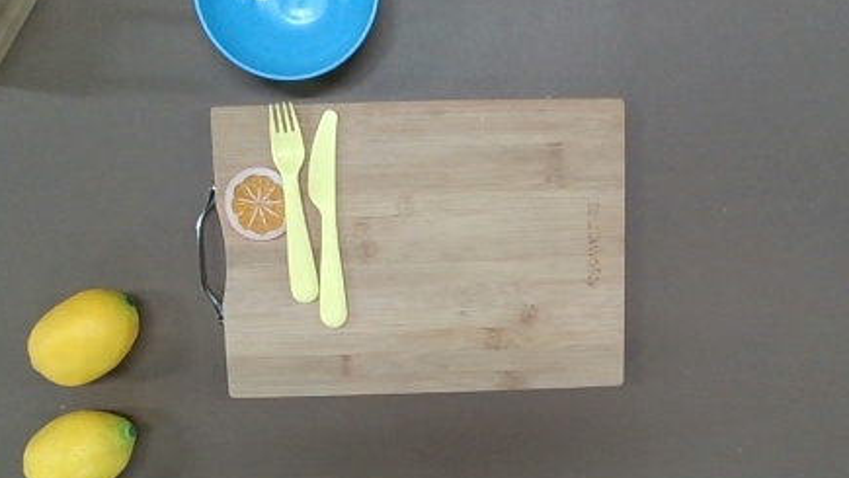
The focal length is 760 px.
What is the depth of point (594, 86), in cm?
61.4
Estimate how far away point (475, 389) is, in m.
0.626
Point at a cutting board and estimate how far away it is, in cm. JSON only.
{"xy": [481, 207], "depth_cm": 60.8}
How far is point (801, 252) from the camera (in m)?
0.638
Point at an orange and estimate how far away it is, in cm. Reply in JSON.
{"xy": [254, 192], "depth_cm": 59.5}
